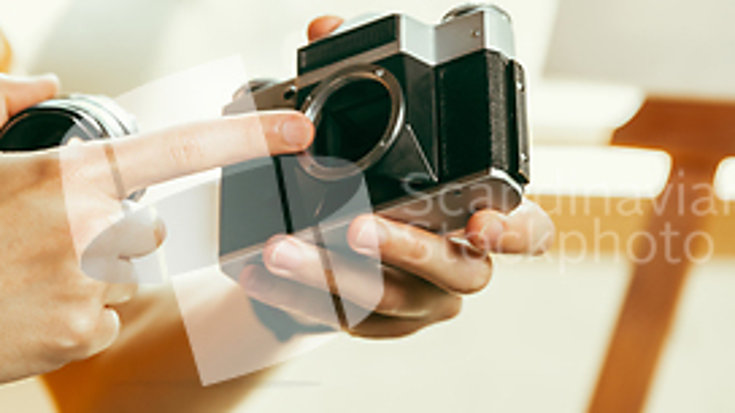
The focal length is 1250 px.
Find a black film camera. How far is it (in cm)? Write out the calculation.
Location: (387, 133)
Edge pixels: (220, 217), (522, 68)
Size in the image = √((522 − 220)² + (217 − 68)²) = 337 px
Actual size ≈ 12.9 cm
Distance from the camera = focal length × actual size ÷ size in the image = 1250 × 12.9 ÷ 337 = 47.8 cm
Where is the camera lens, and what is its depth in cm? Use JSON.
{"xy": [63, 125], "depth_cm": 45.7}
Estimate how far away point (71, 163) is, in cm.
42.6
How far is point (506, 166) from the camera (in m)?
0.47
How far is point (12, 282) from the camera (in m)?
0.43
